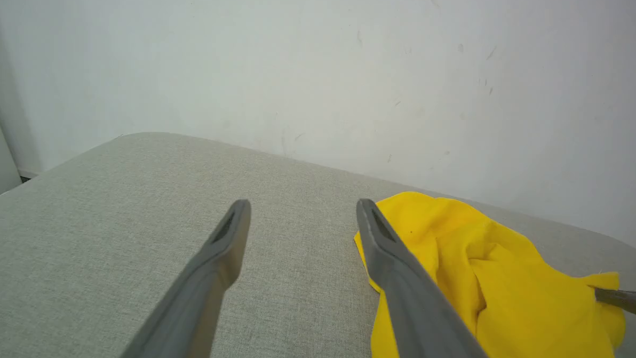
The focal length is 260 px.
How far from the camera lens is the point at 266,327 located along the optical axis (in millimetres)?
205

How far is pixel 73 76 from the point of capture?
0.591 metres

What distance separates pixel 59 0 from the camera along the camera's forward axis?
50.8 centimetres

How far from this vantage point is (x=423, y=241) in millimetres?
277

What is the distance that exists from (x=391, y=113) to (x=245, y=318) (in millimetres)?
503

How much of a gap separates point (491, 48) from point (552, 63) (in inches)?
5.11

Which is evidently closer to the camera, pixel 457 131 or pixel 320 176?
pixel 320 176

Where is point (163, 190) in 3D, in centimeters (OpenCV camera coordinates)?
(-19.3, 1.5, 32.2)

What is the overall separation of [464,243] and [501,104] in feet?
1.480

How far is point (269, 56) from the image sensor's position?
543mm

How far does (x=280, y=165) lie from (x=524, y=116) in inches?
21.12

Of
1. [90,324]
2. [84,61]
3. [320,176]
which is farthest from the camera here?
[84,61]

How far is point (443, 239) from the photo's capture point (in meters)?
0.271

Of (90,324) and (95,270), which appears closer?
(90,324)

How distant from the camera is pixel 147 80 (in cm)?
58.7

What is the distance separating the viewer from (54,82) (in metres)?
0.602

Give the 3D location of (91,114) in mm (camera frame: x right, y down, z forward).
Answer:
(-581, -164, 639)

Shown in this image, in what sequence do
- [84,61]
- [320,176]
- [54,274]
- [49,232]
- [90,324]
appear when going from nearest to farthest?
[90,324] < [54,274] < [49,232] < [320,176] < [84,61]

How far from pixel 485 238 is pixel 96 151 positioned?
1.748 ft

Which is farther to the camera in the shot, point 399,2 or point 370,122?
point 370,122

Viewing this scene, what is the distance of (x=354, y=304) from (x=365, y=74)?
0.458 meters

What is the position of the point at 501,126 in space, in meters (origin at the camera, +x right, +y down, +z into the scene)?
(0.404, -0.116, 0.576)

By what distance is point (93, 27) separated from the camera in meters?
0.533
